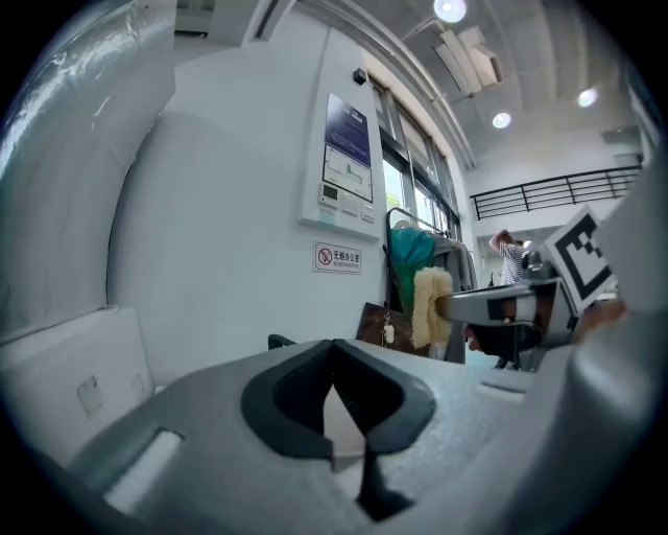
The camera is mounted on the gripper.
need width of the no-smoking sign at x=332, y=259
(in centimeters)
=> 11.1
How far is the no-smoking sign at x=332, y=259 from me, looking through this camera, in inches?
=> 25.3
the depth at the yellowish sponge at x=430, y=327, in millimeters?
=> 164
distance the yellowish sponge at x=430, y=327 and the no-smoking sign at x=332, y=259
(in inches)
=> 19.8
